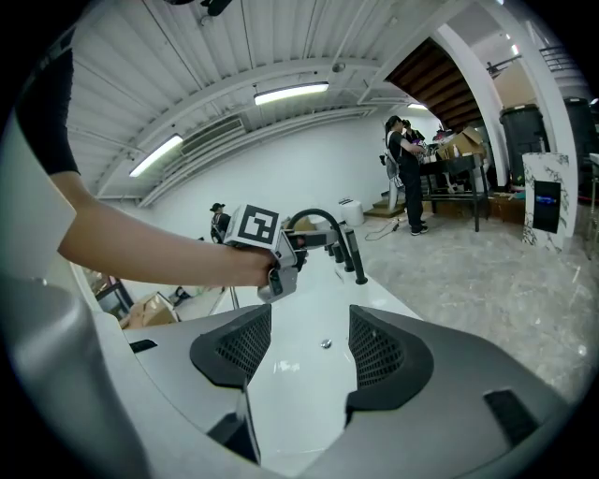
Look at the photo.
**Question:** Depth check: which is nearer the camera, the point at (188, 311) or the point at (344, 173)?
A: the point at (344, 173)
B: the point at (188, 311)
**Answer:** B

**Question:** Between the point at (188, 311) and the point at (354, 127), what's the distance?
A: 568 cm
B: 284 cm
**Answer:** A

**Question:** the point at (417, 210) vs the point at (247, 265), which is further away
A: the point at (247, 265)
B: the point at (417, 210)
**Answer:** B

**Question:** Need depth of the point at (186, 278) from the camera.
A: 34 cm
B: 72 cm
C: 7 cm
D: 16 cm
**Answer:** D

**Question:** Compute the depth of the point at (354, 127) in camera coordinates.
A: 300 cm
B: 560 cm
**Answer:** A

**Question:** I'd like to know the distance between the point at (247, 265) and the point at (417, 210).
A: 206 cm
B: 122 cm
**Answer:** A

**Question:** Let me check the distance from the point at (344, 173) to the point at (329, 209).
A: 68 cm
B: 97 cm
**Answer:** B

